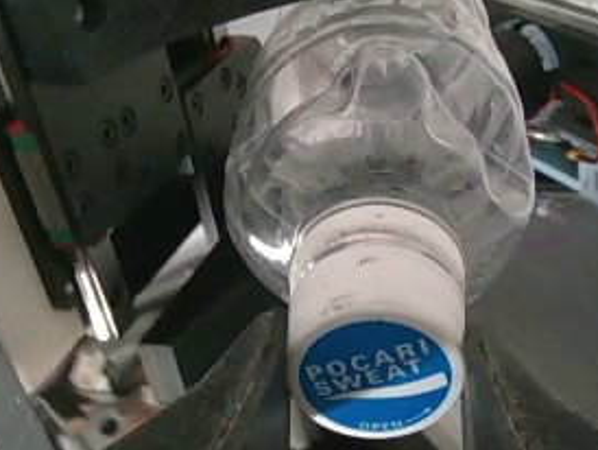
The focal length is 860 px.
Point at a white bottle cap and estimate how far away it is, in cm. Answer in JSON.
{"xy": [378, 267], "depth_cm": 13.2}
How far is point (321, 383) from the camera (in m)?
0.132
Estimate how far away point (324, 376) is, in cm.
13.1
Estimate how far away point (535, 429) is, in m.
0.093
